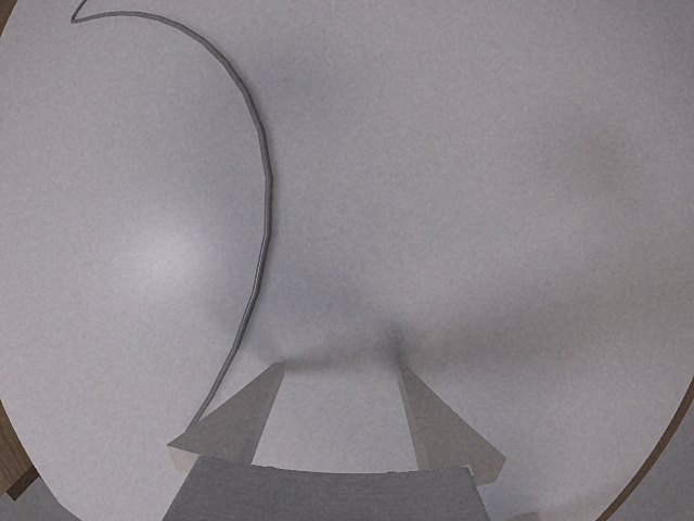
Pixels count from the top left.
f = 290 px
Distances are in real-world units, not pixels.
I'm wondering how far point [583, 428] is from point [146, 509]. Answer in a sentence.
=> The vector from point [146, 509] to point [583, 428] has a length of 458 millimeters.
Tell me how far into the scene point [583, 428] sits, measured from the camera. Answer in a sentence.
=> Relative to the camera, point [583, 428] sits at a depth of 162 millimeters.
Is point [578, 494] set back farther from the camera than point [358, 411]? (yes/no)
=> Yes
What distance separates point [48, 312] from the camera? Answer in a sentence.
=> The range from the camera to point [48, 312] is 148 millimeters.
Guess how far point [146, 509] is from the lens. Answer in a sentence.
=> Point [146, 509] has a depth from the camera of 192 millimeters.
If you measured straight from point [358, 411] to point [578, 494] with a ruler, what would you get? Answer in a sentence.
=> Point [358, 411] and point [578, 494] are 326 millimeters apart.
